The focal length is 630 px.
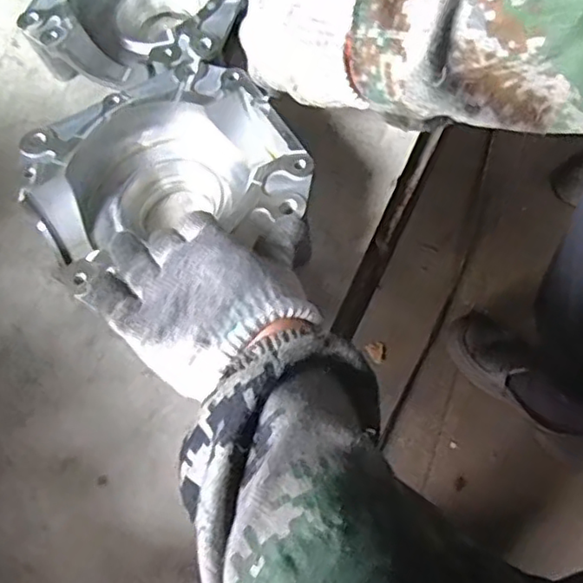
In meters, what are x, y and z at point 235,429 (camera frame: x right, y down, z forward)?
(-0.023, 0.058, 0.272)

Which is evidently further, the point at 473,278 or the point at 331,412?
the point at 473,278

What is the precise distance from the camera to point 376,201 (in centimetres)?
48.0

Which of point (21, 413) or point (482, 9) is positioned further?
point (21, 413)

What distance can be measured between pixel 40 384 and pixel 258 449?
0.228 metres

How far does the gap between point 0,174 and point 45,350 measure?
18.2cm

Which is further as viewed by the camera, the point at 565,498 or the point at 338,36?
the point at 565,498

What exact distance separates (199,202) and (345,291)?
139mm

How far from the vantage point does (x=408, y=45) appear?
11.79 inches

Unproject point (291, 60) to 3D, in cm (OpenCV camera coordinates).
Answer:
(0.1, -13.2, 35.5)

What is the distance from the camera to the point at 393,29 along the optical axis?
0.304 metres

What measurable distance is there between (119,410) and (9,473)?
0.242ft

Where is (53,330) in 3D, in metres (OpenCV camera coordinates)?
(-0.166, 0.027, 0.459)

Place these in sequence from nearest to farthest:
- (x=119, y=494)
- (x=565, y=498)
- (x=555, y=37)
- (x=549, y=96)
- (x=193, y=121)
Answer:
1. (x=555, y=37)
2. (x=549, y=96)
3. (x=119, y=494)
4. (x=193, y=121)
5. (x=565, y=498)

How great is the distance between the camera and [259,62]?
376mm

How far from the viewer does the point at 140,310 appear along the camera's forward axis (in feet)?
1.201

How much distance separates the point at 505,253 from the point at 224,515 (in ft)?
2.518

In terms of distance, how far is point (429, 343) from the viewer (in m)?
0.891

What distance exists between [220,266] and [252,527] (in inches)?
5.77

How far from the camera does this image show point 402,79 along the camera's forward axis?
0.304 meters

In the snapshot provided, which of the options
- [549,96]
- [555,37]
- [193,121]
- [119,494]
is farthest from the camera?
[193,121]

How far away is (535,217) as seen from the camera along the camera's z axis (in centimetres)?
93.2

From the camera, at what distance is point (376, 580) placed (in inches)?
8.70
